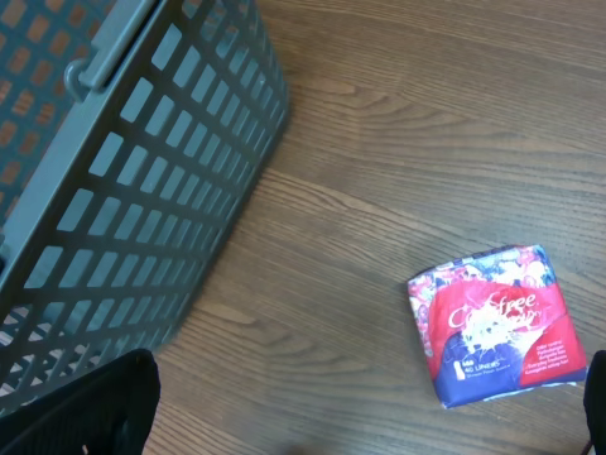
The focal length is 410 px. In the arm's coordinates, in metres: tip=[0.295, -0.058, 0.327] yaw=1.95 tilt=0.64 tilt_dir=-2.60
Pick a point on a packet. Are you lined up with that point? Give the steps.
Packet: pixel (503, 346)
Where the gripper would land, going straight down: (400, 316)
Gap right in the image ≈ 0.089 m
Gap up in the image ≈ -0.022 m
Image right, in the arm's axes = (cos(yaw), sin(yaw)) = (cos(1.95), sin(1.95)) = (-0.370, 0.929)
Image up, in the arm's axes = (-sin(yaw), cos(yaw)) = (-0.929, -0.370)
Move = gap right × image right + gap up × image up = 0.089 × (-0.370, 0.929) + (-0.022) × (-0.929, -0.370) = (-0.012, 0.091) m
New position = tip + move = (0.295, -0.058) + (-0.012, 0.091) = (0.283, 0.033) m
Distance to move = √((-0.012)² + 0.091²) = 0.092 m
Lined up (within 0.02 m)? 0.092 ≥ 0.02, so no
